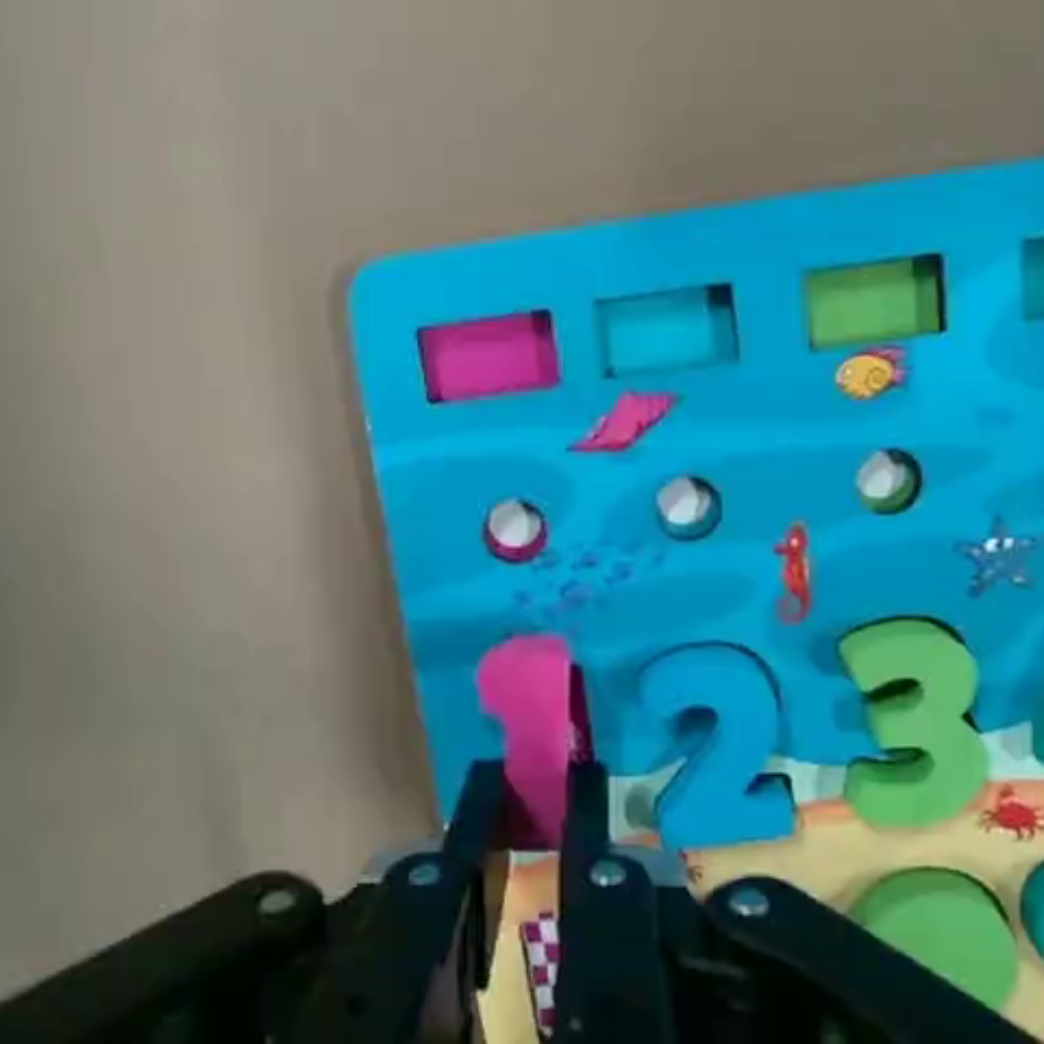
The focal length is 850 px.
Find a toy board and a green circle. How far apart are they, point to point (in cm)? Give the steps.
Toy board: at (847, 512), depth ≈ 15.7 cm
Green circle: at (927, 912), depth ≈ 16.5 cm
Gap across the image ≈ 8.1 cm
Depth gap = 16.5 − 15.7 = 0.8 cm
Total distance = √(gap across the image² + depth gap²) = √(8.1² + 0.8²) = 8.1 cm
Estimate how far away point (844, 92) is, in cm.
14.9
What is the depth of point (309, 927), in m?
0.104
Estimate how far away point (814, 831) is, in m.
0.168
